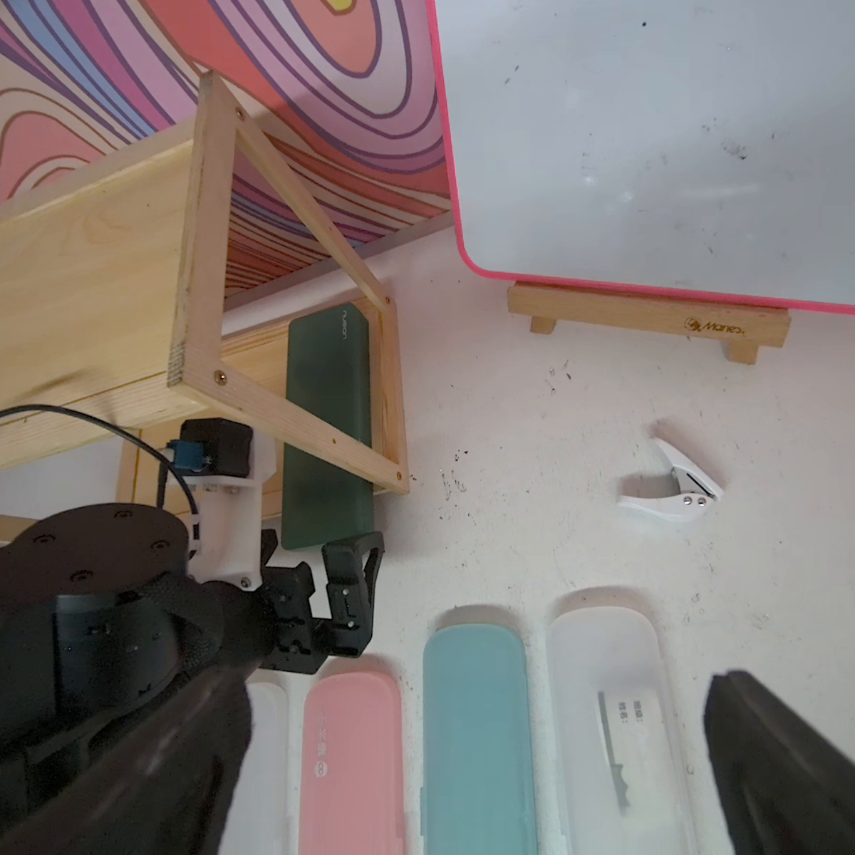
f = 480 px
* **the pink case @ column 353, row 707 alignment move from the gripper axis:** 0.101 meters to the left, 0.249 meters down.
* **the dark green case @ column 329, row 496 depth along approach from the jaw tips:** 0.252 meters.
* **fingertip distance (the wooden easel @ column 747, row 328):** 0.303 meters.
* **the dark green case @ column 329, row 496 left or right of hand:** Left.
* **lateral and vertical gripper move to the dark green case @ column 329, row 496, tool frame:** 0.125 meters to the left, 0.127 meters down.
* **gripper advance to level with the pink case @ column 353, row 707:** 0.170 meters.
